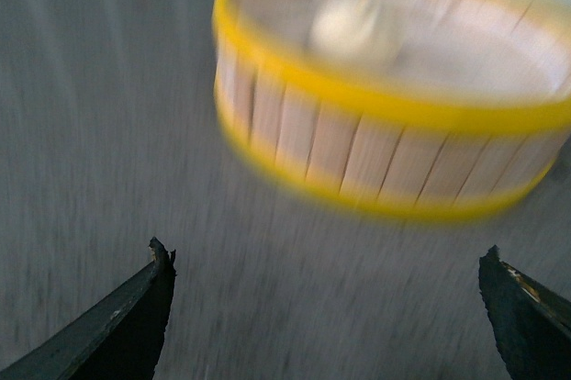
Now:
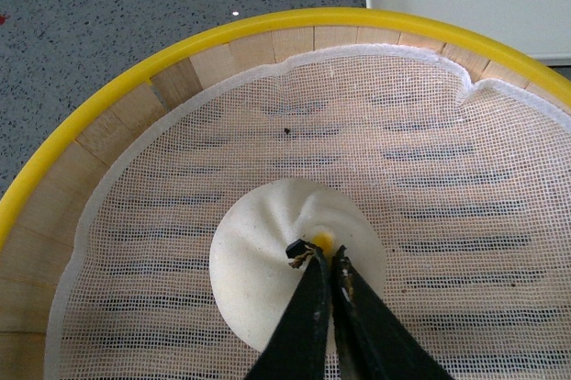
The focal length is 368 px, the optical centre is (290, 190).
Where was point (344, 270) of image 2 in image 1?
on the gripper
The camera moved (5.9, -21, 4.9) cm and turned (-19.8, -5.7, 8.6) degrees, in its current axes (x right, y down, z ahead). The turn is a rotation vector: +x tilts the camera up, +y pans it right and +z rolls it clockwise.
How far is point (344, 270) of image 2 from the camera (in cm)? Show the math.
In image 1: it moves with the camera, so can't triangulate
Depth: about 8.6 cm
